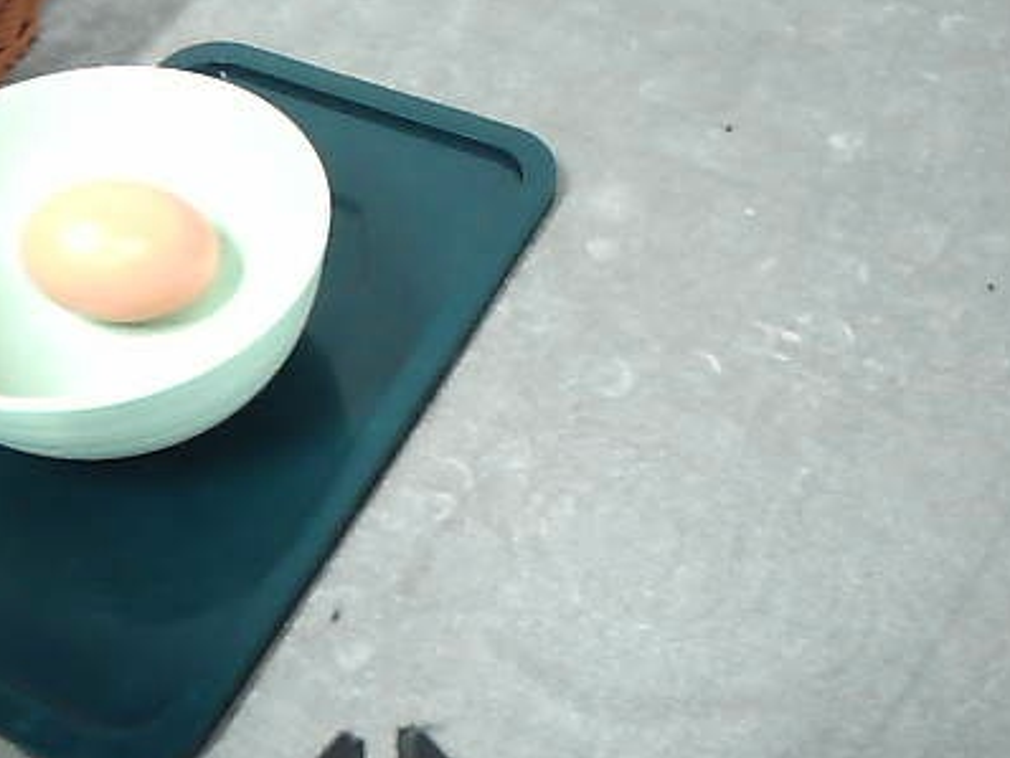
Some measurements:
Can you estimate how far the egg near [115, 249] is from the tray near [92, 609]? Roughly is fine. The distance is about 10 cm.
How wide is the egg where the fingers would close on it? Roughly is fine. Around 6 cm, I'd say.
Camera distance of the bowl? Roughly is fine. About 35 cm from the camera.
